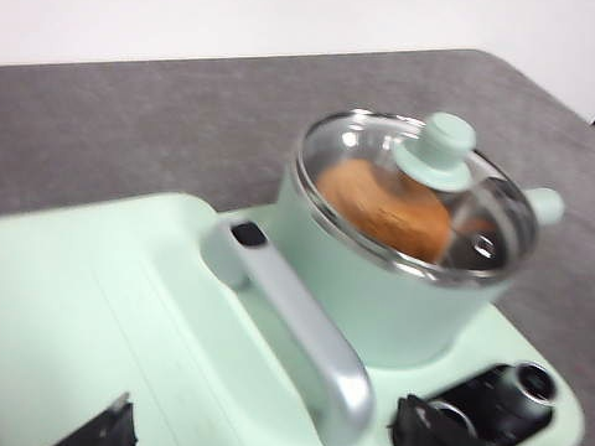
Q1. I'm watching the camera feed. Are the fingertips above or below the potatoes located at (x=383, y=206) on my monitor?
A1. The fingertips appear below the potatoes located at (x=383, y=206) in the camera image.

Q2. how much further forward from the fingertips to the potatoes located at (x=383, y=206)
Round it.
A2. Around 23 cm forward.

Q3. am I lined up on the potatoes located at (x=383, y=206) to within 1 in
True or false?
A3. False.

